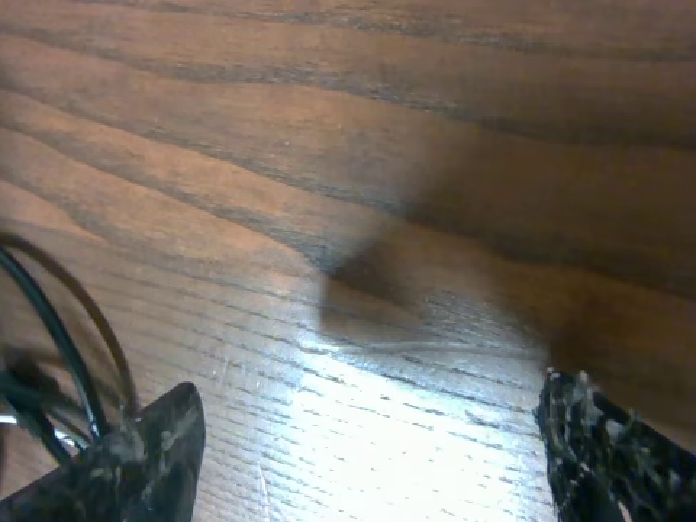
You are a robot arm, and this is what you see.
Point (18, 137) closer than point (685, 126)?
No

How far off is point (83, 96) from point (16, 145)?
My estimate is 3 centimeters.

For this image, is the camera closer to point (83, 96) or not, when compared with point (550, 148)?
No

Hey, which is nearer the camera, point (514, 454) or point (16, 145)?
Point (514, 454) is the nearer one.

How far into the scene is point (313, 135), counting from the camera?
It's roughly 12 centimeters from the lens.

